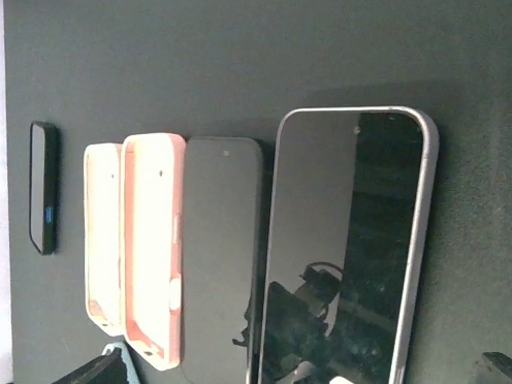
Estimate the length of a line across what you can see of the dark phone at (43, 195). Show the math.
Real size: about 14.9 cm
Edge pixels: (42, 254), (45, 123)
Size in the image = sqrt((45 - 42)^2 + (254 - 123)^2) = 131 px
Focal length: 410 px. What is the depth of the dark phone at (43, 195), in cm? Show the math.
Depth = focal length * real size / size in the image = 410 * 14.9 / 131 = 46.6 cm
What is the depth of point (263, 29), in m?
0.190
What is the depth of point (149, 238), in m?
0.281
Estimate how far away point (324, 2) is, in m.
0.163
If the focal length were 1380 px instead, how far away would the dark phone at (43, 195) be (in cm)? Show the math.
Depth = focal length * real size / size in the image = 1380 * 14.9 / 131 = 157.0 cm
